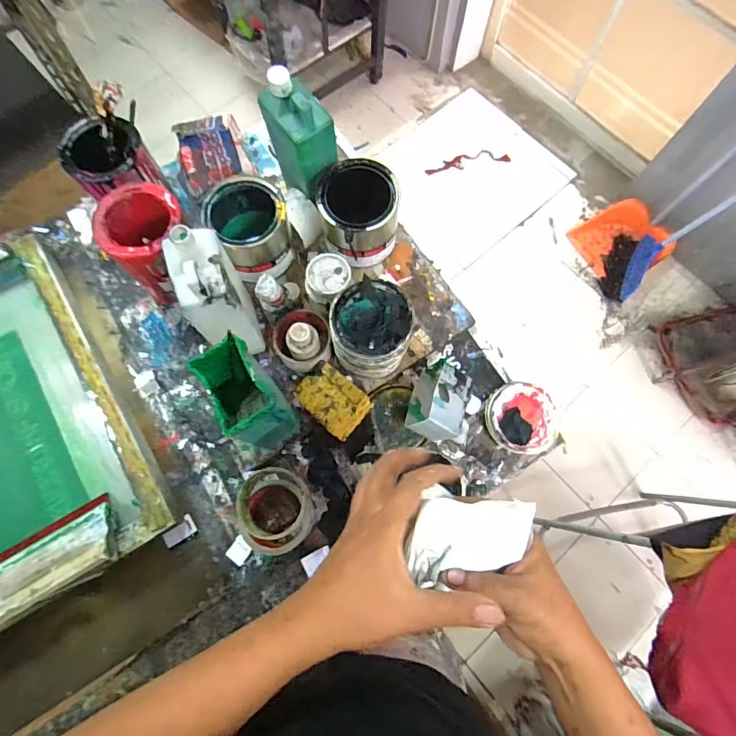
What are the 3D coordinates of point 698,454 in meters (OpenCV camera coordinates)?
(1.048, 0.273, 1.381)

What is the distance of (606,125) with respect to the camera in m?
1.662

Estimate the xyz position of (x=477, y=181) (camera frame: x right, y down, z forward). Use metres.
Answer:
(0.450, -0.768, 1.793)

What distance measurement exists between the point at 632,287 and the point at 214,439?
60.75 inches

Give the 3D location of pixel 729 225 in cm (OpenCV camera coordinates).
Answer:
(108.5, -42.7, 130.8)

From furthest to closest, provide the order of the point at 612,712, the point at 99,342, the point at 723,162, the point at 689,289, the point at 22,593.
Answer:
the point at 689,289, the point at 723,162, the point at 99,342, the point at 22,593, the point at 612,712

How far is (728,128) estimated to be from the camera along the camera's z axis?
4.134ft

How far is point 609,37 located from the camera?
153.4 centimetres

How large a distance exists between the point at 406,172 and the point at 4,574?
5.717 feet

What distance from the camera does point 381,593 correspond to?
31.0 centimetres

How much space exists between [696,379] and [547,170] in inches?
38.84

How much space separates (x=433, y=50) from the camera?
1.897m

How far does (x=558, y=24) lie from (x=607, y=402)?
57.19 inches

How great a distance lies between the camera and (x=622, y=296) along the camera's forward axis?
161.2 cm

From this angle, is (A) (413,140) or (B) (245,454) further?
(A) (413,140)

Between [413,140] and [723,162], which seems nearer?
[723,162]

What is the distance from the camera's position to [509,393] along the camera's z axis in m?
0.648

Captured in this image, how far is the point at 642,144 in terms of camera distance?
1.554 m

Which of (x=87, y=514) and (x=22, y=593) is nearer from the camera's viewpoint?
(x=22, y=593)

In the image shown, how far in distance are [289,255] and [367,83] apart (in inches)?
65.84

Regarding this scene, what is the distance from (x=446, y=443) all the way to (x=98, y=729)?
1.576ft

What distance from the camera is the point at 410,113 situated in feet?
6.251

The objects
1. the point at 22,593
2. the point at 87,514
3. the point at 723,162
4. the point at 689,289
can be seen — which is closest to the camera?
the point at 22,593
